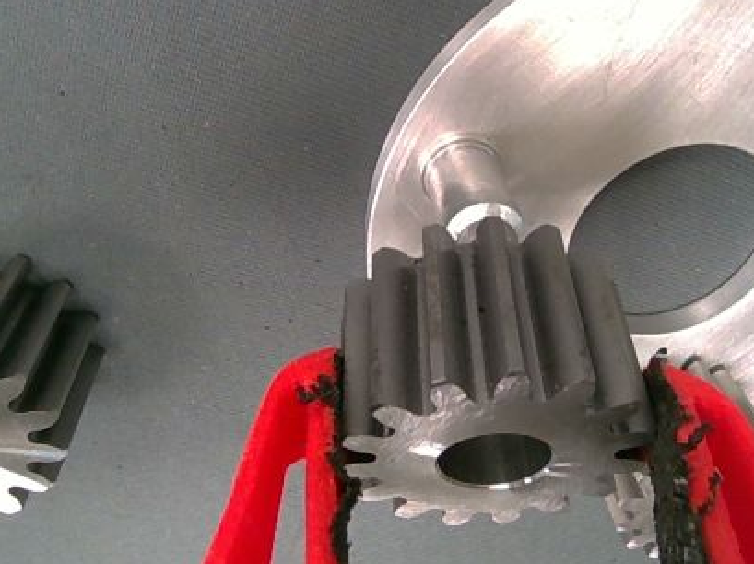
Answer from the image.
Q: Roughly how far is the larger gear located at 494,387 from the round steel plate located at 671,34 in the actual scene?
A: roughly 84mm
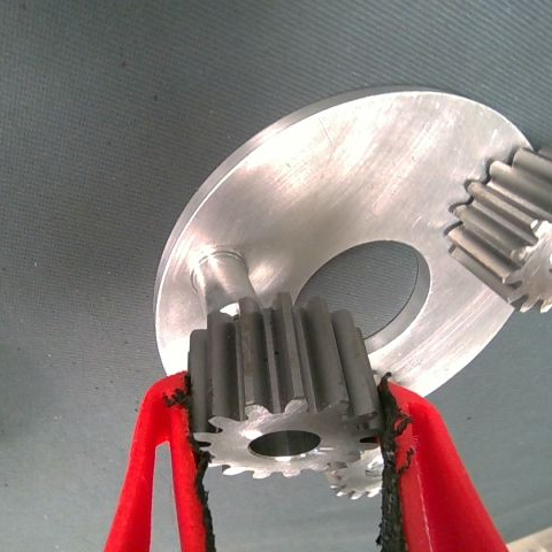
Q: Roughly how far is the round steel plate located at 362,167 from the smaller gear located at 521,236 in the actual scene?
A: roughly 46mm
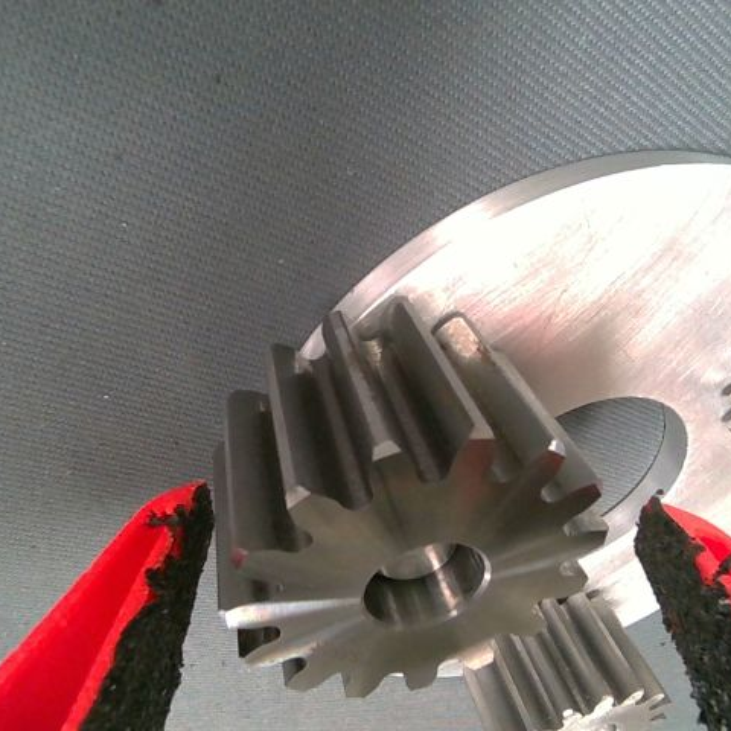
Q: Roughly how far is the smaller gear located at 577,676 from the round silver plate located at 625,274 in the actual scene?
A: roughly 89mm
